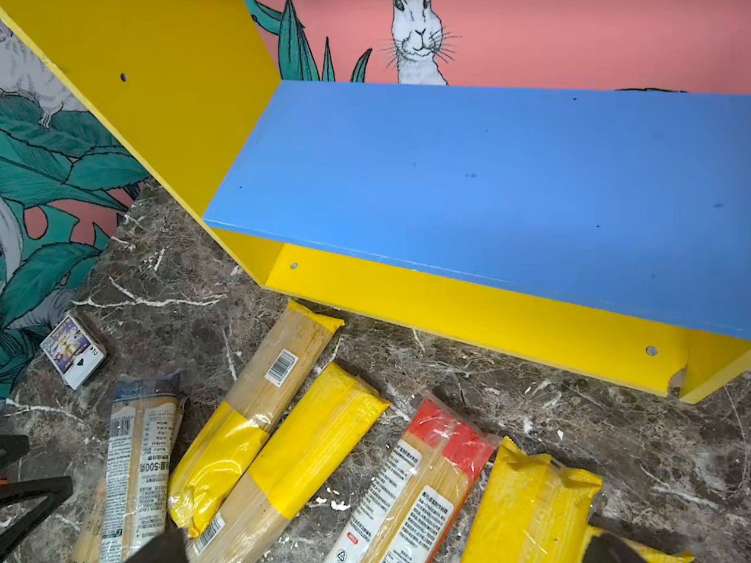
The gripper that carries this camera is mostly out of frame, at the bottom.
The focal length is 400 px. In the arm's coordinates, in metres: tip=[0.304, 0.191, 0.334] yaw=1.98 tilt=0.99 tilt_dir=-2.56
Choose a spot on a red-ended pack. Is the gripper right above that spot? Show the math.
Red-ended pack: at (390, 532)
Where the gripper would land: (468, 558)
Offset right in the image ≈ -0.067 m
Offset up in the image ≈ 0.018 m
Image right, in the arm's axes = (cos(yaw), sin(yaw)) = (cos(1.98), sin(1.98)) = (-0.398, 0.917)
Image up, in the arm's axes = (-sin(yaw), cos(yaw)) = (-0.917, -0.398)
Move = offset right × image right + offset up × image up = -0.067 × (-0.398, 0.917) + 0.018 × (-0.917, -0.398) = (0.010, -0.069) m
Target = tip + move = (0.304, 0.191) + (0.010, -0.069) = (0.314, 0.122) m
Length of the move = √(0.010² + (-0.069)²) = 0.070 m
Lined up (within 0.02 m)? 0.070 ≥ 0.02, so no
